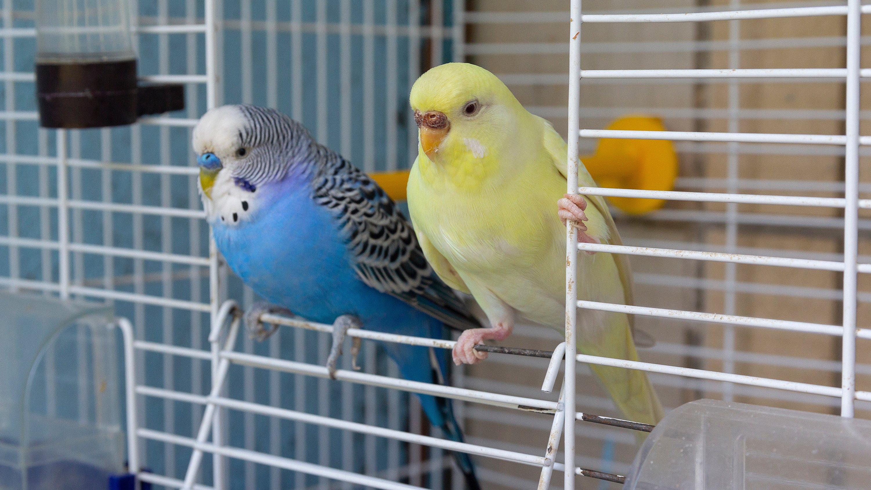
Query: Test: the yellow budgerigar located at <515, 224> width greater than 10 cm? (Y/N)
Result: N.
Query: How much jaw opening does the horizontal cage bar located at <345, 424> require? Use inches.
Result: Around 0.1 in.
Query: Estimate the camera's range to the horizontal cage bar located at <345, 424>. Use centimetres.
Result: Around 42.0 cm.
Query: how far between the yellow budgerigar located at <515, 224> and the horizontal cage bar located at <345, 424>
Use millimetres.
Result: Around 89 mm.
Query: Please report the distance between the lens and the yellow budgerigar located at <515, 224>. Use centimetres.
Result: Around 41.3 cm.
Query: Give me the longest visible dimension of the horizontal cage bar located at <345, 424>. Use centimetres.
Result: Around 14.1 cm.
